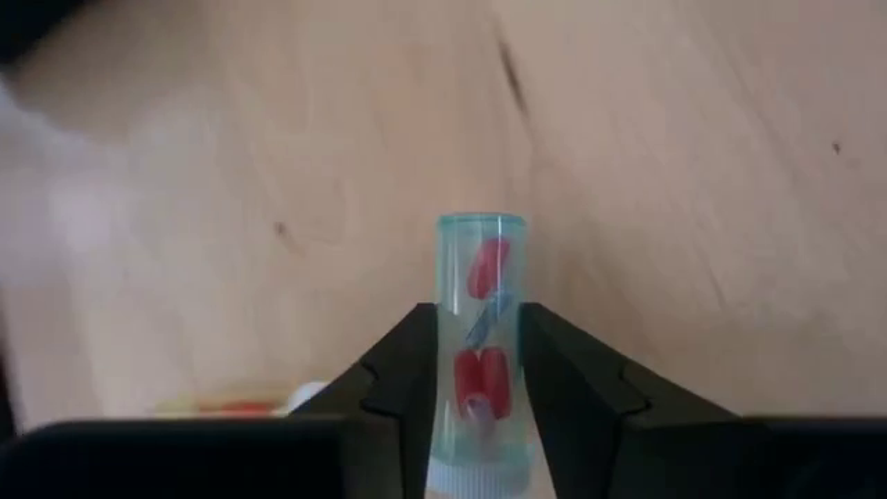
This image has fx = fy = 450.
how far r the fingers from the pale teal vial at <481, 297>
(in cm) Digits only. 1.0
